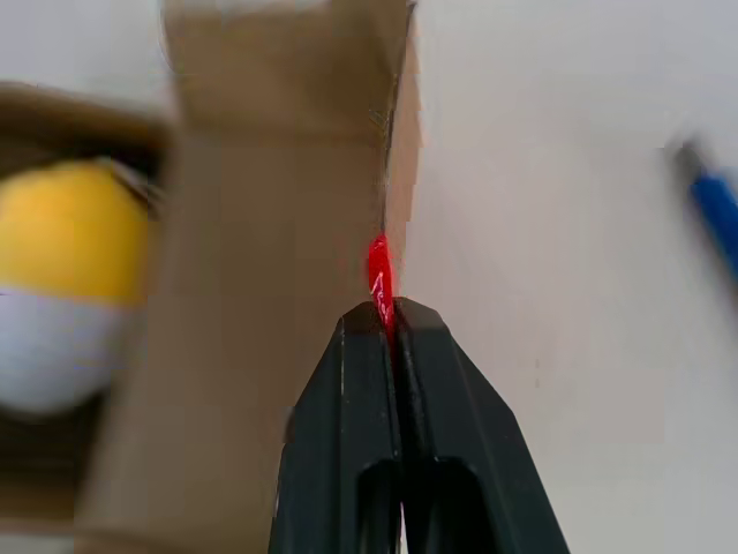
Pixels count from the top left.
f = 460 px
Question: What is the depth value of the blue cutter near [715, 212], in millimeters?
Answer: Estimated at 173 mm.

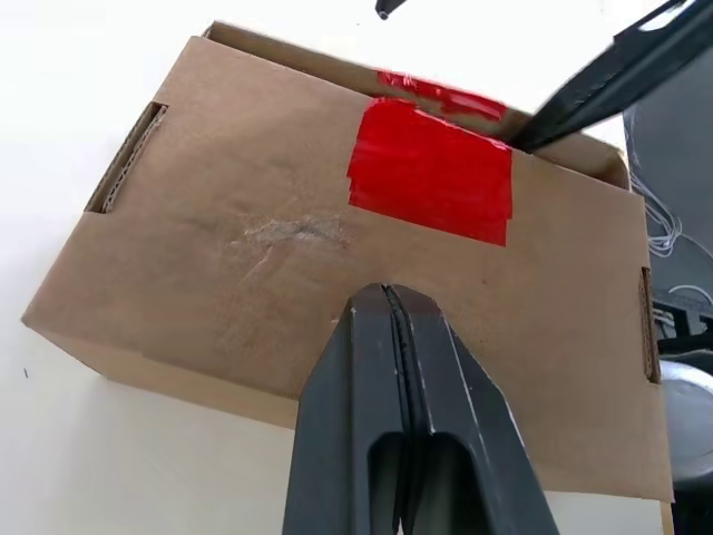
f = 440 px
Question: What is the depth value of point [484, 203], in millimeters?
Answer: Estimated at 115 mm.

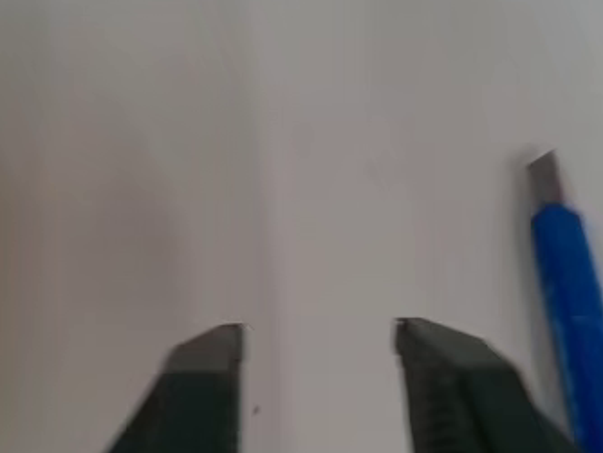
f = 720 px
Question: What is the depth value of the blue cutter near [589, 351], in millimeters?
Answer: Estimated at 165 mm.

